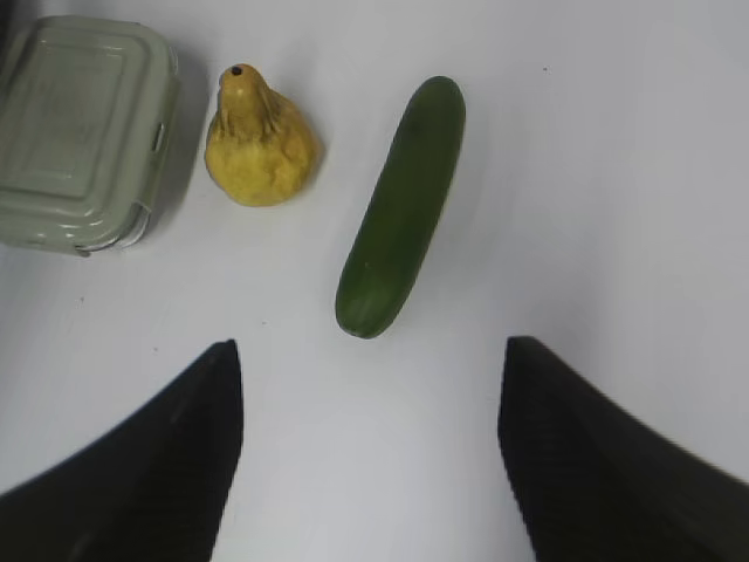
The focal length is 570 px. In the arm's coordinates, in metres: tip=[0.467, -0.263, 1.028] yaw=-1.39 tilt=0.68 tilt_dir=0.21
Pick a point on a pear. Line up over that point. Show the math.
Pear: at (258, 141)
Spot straight below the gripper: (373, 397)
Offset right in the image ≈ -0.065 m
Offset up in the image ≈ 0.142 m
Image right, in the arm's axes = (cos(yaw), sin(yaw)) = (cos(-1.39), sin(-1.39)) = (0.180, -0.984)
Image up, in the arm's axes = (-sin(yaw), cos(yaw)) = (0.984, 0.180)
Move = offset right * image right + offset up * image up = -0.065 * (0.180, -0.984) + 0.142 * (0.984, 0.180) = (0.128, 0.090) m
New position = tip + move = (0.467, -0.263) + (0.128, 0.090) = (0.595, -0.173) m
Length of the move = sqrt(0.128^2 + 0.090^2) = 0.156 m
Lined up to begin with (within 0.02 m)? 0.156 >= 0.02, so no
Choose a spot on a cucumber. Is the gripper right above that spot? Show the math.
Cucumber: at (403, 201)
Spot straight below the gripper: (373, 397)
Offset right in the image ≈ 0.019 m
Offset up in the image ≈ 0.113 m
Image right, in the arm's axes = (cos(yaw), sin(yaw)) = (cos(-1.39), sin(-1.39)) = (0.180, -0.984)
Image up, in the arm's axes = (-sin(yaw), cos(yaw)) = (0.984, 0.180)
Move = offset right * image right + offset up * image up = 0.019 * (0.180, -0.984) + 0.113 * (0.984, 0.180) = (0.115, 0.002) m
New position = tip + move = (0.467, -0.263) + (0.115, 0.002) = (0.582, -0.261) m
Length of the move = sqrt(0.115^2 + 0.002^2) = 0.115 m
Lined up (within 0.02 m)? 0.115 >= 0.02, so no
